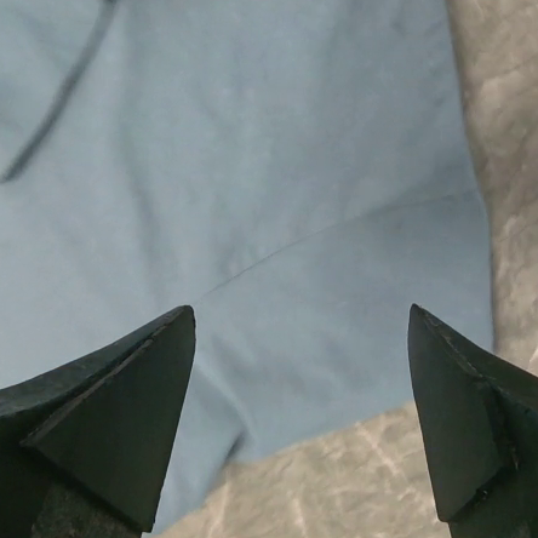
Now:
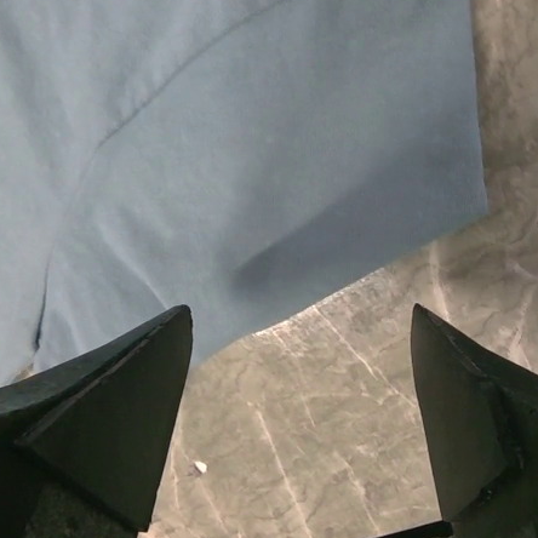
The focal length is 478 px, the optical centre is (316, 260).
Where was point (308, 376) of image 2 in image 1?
[342, 473]
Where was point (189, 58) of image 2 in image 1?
[288, 242]
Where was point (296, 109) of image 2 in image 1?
[362, 286]
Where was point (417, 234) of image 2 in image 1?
hidden
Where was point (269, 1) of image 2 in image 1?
[353, 217]
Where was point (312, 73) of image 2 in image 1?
[377, 265]
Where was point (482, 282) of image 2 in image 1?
hidden
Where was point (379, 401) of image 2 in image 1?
[399, 497]
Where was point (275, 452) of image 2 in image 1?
[305, 535]
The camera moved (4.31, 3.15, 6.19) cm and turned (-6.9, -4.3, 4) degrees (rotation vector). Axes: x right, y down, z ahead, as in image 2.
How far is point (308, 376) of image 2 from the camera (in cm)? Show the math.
Same point in image 1: (342, 473)
Lens distortion: small
Without the rotation = (342, 473) rotated by (6.9, 4.3, -4) degrees = (389, 405)
Disparity in x = 389 − 308 = 81 px
Pixels from centre = 389 − 316 = 73 px
Depth = (focal length × move right − pixels from centre × move ahead) ÷ disparity = (478 × 4.31 − 73 × 6.19) ÷ 81 = (2060.18 − 451.87) ÷ 81 = 1608.31 ÷ 81 = 19.9 cm
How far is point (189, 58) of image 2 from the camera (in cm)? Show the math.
Same point in image 1: (288, 242)
Lens distortion: small
Without the rotation = (288, 242) rotated by (6.9, 4.3, -4) degrees = (321, 185)
Disparity in x = 321 − 189 = 132 px
Pixels from centre = 321 − 316 = 5 px
Depth = (focal length × move right − pixels from centre × move ahead) ÷ disparity = (478 × 4.31 − 5 × 6.19) ÷ 132 = (2060.18 − 30.95) ÷ 132 = 2029.23 ÷ 132 = 15.4 cm
